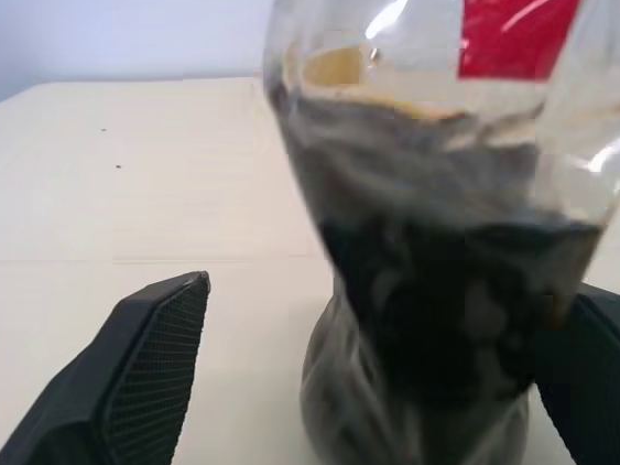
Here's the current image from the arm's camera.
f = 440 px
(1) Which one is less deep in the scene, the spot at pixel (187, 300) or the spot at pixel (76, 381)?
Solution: the spot at pixel (76, 381)
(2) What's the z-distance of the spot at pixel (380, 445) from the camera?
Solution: 81 millimetres
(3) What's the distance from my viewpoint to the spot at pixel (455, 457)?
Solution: 77 millimetres
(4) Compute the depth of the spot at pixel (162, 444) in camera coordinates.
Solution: 72 millimetres
